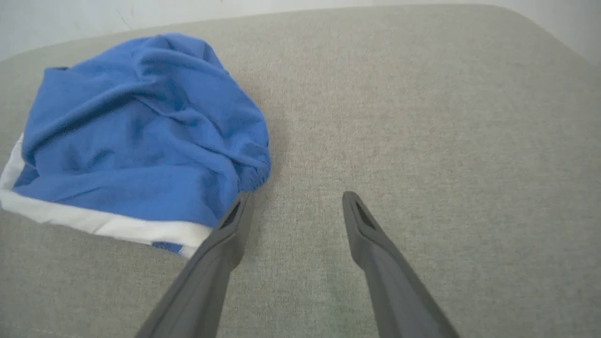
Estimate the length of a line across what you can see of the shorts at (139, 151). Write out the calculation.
Physical size ≈ 13.3 cm
Edge pixels: (119, 239), (168, 34)
Apparent size = √((168 − 119)² + (239 − 34)²) = 211 px
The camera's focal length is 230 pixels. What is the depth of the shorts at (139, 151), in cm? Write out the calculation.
Distance from the camera = focal length × physical size / apparent size = 230 × 13.3 / 211 = 14.5 cm
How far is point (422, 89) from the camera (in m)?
0.217
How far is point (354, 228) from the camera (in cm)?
8.5
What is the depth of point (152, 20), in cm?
55.6
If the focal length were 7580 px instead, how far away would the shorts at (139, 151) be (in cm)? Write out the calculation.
Distance from the camera = focal length × physical size / apparent size = 7580 × 13.3 / 211 = 477.8 cm
